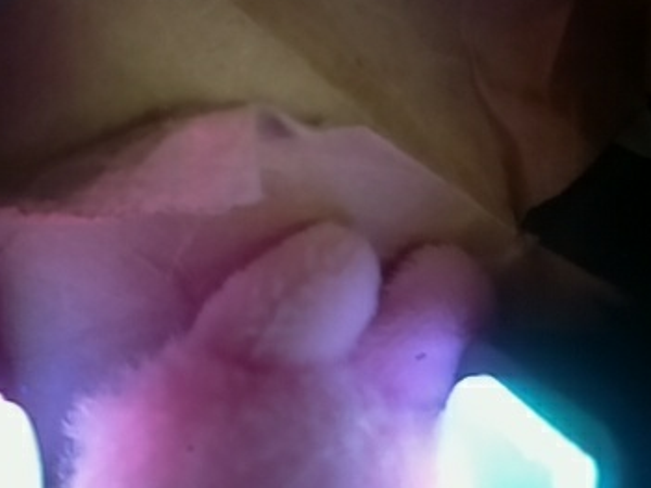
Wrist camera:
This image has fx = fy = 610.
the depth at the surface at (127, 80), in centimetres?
Approximately 6.5cm
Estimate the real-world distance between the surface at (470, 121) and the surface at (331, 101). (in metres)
Approximately 0.019m
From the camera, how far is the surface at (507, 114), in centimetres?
Approximately 8.3cm
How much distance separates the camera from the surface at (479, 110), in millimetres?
Approximately 82mm
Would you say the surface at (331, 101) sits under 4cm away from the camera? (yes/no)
No
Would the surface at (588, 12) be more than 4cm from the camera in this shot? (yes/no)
Yes
